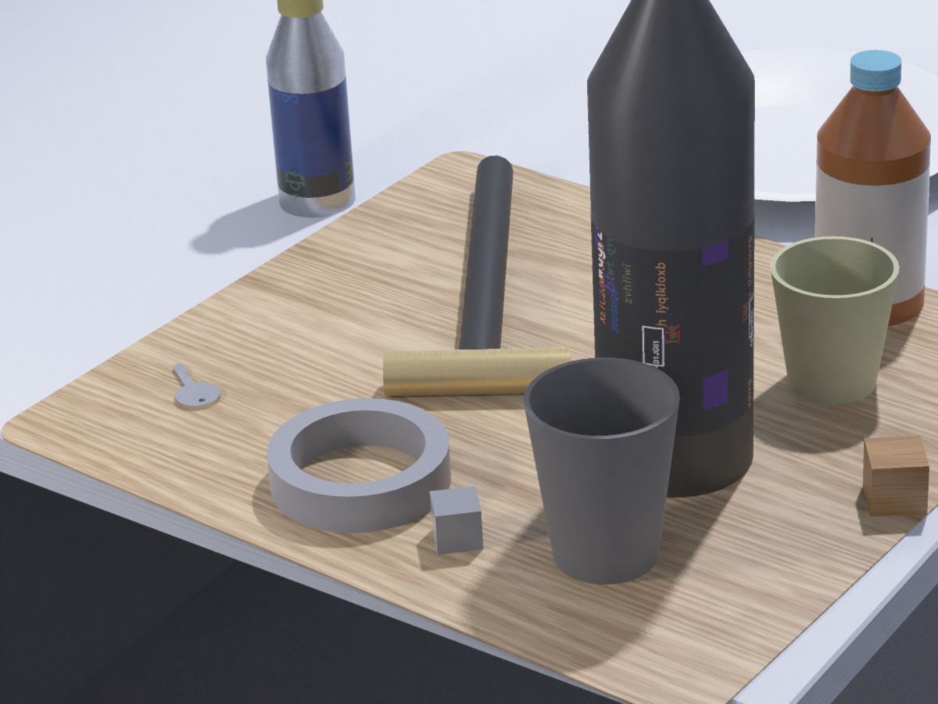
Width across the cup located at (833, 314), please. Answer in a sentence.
Width-wise, the cup located at (833, 314) comes in at 0.06m.

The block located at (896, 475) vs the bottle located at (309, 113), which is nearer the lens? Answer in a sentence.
Between the block located at (896, 475) and the bottle located at (309, 113), the one closer to the camera is the block.

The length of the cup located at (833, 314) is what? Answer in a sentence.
Taking its longest dimension, the cup located at (833, 314) measures about 0.10m.

